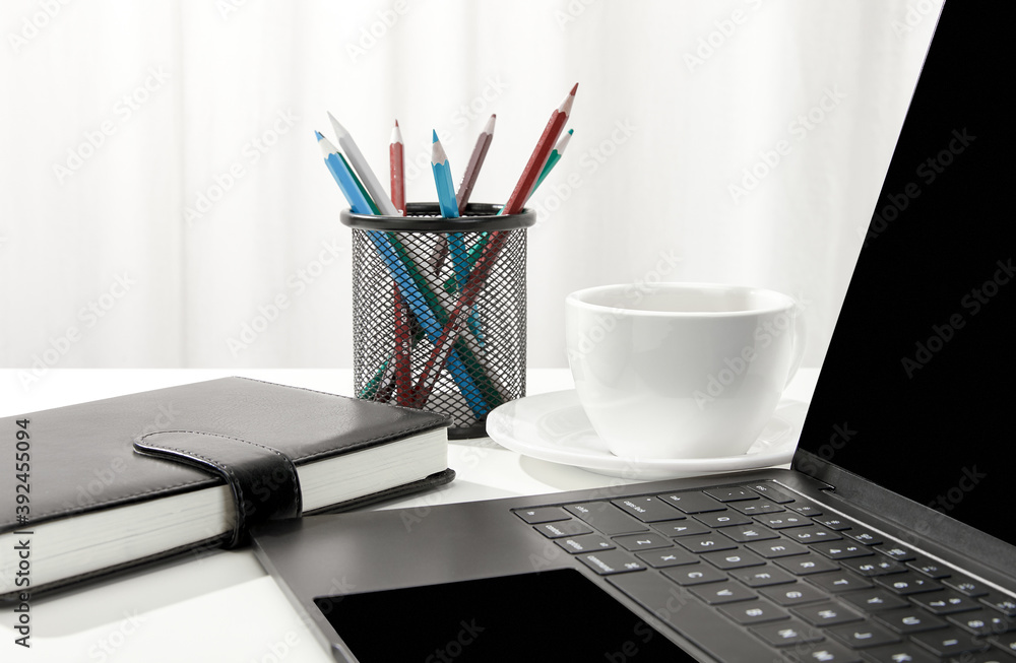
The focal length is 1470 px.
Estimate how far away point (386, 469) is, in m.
0.583
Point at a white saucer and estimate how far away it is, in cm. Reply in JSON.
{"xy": [590, 453], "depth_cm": 60.3}
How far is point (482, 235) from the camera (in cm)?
67.8
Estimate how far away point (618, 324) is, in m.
0.599
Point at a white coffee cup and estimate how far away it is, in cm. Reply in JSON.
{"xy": [681, 365], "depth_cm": 59.6}
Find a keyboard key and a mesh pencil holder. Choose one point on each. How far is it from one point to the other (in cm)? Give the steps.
Keyboard key: at (606, 518), depth ≈ 52.5 cm
Mesh pencil holder: at (441, 311), depth ≈ 67.7 cm
Gap across the image ≈ 10.0 cm
Depth gap = 67.7 − 52.5 = 15.2 cm
Total distance = √(gap across the image² + depth gap²) = √(10.0² + 15.2²) = 18.2 cm
